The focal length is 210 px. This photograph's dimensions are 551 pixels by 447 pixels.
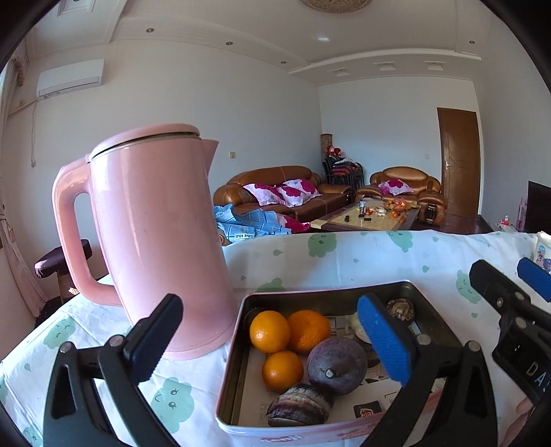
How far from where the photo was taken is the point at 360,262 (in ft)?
0.939

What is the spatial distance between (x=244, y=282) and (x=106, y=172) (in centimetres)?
23.2

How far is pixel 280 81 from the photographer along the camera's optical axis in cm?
313.3

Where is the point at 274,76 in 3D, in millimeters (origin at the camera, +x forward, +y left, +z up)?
(3015, -93, 2853)

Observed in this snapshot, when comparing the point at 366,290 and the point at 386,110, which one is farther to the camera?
the point at 386,110

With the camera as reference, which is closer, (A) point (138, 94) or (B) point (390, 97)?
(A) point (138, 94)

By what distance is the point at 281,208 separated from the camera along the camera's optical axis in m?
2.177

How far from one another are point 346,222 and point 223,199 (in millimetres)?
1491

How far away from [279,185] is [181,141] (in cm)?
278.5

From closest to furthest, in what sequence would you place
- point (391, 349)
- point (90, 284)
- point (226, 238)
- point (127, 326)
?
point (391, 349) → point (90, 284) → point (127, 326) → point (226, 238)

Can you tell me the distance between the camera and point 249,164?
116.68 inches

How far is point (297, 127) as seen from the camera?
11.901 feet

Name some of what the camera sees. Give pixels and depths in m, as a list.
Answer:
- dark striped fruit (300, 404): 0.104 m
- tall pink kettle (155, 240): 0.159 m
- pink metal tin (238, 344): 0.165 m
- round purple fruit (336, 364): 0.124 m

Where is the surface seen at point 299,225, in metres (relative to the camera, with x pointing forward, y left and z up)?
(1.579, -0.223, 0.074)

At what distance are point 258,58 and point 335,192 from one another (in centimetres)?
267.6

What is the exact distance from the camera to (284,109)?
3312 millimetres

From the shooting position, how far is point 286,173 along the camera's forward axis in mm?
3143

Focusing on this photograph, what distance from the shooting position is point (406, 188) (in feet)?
9.304
